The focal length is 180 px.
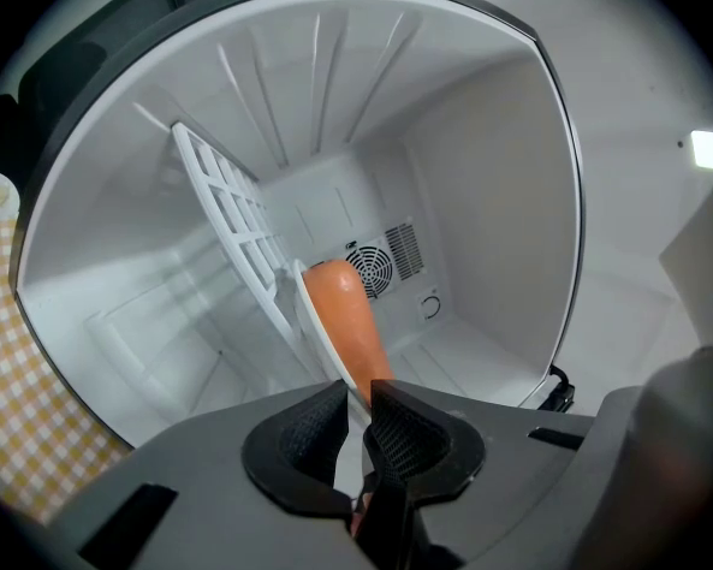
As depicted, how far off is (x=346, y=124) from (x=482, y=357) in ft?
1.169

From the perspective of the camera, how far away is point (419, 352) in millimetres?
311

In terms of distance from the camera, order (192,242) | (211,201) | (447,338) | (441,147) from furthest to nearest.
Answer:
1. (447,338)
2. (192,242)
3. (441,147)
4. (211,201)

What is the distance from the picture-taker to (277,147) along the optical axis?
0.135 m

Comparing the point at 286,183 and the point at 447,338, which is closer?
the point at 286,183

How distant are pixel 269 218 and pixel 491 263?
29.1cm

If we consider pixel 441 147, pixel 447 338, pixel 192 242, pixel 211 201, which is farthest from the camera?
pixel 447 338

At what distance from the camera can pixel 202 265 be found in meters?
0.212

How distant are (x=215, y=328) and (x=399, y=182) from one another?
1.156 feet

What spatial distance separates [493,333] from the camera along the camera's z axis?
0.239 meters

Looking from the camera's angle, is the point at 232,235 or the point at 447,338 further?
the point at 447,338

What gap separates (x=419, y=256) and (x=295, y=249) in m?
0.195

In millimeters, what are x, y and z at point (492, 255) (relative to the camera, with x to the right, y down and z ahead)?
(168, -38, 194)

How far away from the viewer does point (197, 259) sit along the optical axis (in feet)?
0.680

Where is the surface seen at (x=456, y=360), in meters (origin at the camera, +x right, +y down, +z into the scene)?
(0.164, 0.123, 0.264)

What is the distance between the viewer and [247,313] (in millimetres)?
251

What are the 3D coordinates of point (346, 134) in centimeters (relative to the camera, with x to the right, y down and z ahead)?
(-1.0, -16.5, 16.7)

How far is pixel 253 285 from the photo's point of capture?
0.271ft

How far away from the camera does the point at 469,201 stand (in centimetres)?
18.9

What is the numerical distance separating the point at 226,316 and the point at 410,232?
0.315 metres

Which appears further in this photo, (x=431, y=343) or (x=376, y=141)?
(x=431, y=343)

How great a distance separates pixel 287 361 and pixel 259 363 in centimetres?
5.1

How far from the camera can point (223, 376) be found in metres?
0.201
